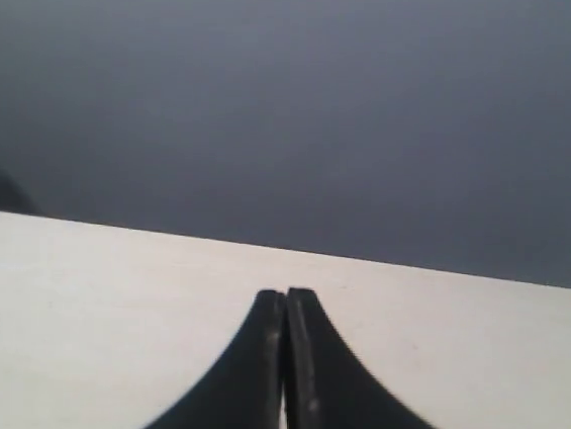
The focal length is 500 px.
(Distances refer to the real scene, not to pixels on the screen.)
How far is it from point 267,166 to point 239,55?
172 mm

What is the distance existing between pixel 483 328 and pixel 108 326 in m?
0.322

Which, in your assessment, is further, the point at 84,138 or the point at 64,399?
the point at 84,138

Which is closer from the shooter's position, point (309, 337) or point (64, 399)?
point (309, 337)

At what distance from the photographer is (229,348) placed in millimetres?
90

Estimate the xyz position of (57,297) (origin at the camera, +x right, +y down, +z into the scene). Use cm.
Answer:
(-19.7, 7.1, 43.8)

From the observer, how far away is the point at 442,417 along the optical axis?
15.04 inches

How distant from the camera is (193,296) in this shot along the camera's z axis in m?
0.449

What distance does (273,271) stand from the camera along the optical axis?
47.8 cm

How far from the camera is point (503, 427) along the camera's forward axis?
1.243 feet

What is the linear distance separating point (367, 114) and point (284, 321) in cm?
57.6

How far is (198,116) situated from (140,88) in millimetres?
83

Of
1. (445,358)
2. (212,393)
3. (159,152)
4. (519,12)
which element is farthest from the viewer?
(159,152)

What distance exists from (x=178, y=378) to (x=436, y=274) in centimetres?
25.9

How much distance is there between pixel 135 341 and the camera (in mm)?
412

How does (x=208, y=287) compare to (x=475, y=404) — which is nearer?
(x=475, y=404)

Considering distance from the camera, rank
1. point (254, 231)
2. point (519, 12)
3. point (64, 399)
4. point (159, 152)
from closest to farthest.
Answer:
point (64, 399)
point (519, 12)
point (159, 152)
point (254, 231)

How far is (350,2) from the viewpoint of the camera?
55.1 cm

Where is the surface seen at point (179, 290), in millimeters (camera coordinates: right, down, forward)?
(-95, 68, 452)

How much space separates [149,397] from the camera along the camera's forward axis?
0.379 m

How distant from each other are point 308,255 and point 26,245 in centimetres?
26.8

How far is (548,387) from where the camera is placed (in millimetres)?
406

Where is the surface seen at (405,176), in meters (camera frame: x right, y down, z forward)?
(0.170, -0.054, 0.703)
